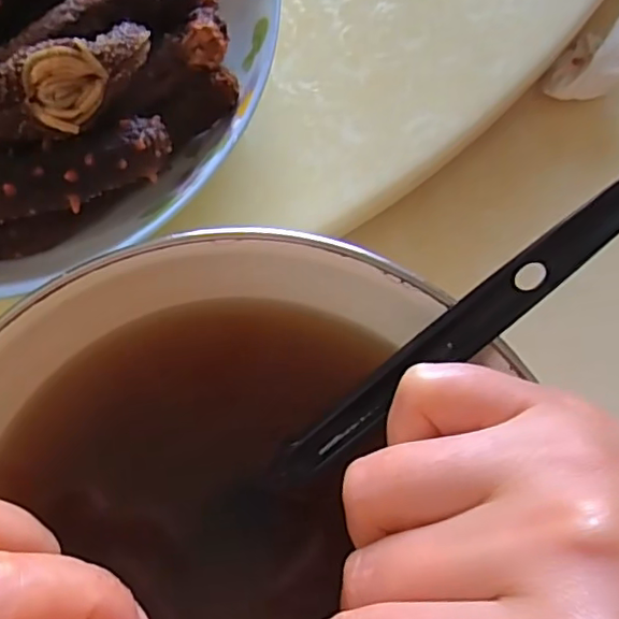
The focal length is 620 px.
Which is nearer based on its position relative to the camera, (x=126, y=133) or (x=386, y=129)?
(x=126, y=133)

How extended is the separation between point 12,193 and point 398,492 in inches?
5.47

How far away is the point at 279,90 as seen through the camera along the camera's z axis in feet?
0.79

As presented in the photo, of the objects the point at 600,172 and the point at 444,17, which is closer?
the point at 444,17

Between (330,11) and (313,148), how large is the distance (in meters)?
0.06

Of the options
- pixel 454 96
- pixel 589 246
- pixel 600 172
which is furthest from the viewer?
pixel 600 172

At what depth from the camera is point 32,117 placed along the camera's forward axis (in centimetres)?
17.4

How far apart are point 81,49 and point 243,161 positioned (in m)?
0.08

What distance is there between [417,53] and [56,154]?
144 mm

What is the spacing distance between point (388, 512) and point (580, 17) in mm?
211

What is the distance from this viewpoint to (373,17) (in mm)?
250

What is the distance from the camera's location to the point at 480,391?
0.483 ft

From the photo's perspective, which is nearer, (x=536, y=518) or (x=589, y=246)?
(x=536, y=518)

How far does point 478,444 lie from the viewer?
0.14 meters

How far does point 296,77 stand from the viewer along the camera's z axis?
0.795 ft

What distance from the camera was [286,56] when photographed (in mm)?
243

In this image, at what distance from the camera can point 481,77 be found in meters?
0.25

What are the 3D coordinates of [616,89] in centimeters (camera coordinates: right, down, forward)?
(12.5, -9.0, 27.7)

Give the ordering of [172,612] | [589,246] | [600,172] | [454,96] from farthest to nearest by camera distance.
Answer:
[600,172] → [454,96] → [172,612] → [589,246]

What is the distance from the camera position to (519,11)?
253 mm

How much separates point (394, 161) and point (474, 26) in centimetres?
6.4

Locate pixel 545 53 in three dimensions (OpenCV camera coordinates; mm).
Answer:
(87, -96, 250)

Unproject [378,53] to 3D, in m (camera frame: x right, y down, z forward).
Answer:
(0.025, -0.098, 0.246)
